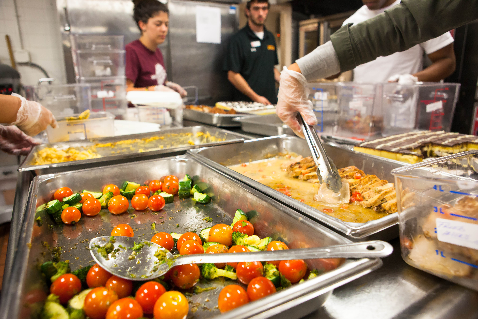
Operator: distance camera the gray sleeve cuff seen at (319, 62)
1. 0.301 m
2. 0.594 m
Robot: 2
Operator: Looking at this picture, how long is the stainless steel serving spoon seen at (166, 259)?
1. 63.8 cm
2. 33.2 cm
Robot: 2
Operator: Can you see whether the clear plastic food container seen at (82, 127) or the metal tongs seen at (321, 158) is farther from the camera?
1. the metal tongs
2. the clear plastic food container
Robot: 2
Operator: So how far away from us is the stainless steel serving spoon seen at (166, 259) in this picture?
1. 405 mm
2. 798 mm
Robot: 1
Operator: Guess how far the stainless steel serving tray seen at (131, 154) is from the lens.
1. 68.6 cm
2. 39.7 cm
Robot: 1
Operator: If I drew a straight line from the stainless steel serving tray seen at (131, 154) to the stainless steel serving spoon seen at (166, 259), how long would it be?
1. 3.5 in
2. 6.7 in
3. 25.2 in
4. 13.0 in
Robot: 4
